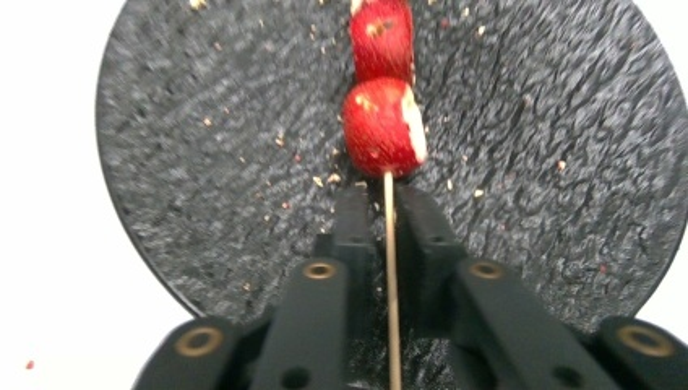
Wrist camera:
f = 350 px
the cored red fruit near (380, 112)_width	0.8 inches
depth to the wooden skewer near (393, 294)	3.3 inches
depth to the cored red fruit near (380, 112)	3.5 inches
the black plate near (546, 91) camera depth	5.5 inches
